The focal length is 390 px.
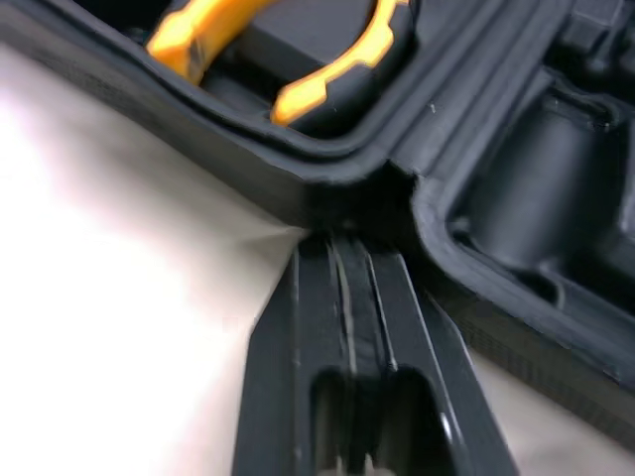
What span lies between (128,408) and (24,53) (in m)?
0.117

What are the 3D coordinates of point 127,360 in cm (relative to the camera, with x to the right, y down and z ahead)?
(-4.4, 2.8, 9.0)

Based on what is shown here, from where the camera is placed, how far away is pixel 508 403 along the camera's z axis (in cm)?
8.4

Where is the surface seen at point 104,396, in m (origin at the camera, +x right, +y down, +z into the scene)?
(-0.047, 0.035, 0.086)

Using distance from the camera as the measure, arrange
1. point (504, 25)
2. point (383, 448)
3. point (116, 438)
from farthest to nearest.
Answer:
point (504, 25) → point (116, 438) → point (383, 448)

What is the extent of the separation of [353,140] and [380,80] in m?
0.025

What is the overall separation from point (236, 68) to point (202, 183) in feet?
0.118

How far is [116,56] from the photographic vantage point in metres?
0.083

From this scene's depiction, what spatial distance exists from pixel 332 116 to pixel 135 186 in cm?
6.0

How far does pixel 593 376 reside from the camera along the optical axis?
62 mm

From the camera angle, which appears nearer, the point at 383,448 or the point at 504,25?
the point at 383,448

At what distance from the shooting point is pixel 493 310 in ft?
0.213

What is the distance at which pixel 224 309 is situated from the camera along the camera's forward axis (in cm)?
9.4

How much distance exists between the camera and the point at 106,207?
10.4 centimetres

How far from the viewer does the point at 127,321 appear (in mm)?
93

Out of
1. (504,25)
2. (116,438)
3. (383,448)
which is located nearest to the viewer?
(383,448)

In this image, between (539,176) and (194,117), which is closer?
(194,117)

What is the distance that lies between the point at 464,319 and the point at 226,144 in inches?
2.27

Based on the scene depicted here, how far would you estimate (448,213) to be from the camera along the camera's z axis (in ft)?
0.236

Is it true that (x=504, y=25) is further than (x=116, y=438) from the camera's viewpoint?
Yes

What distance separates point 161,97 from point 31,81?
7.5 cm

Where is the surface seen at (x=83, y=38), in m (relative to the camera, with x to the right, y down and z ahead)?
(-0.052, -0.045, 0.085)

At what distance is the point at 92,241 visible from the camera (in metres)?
0.101
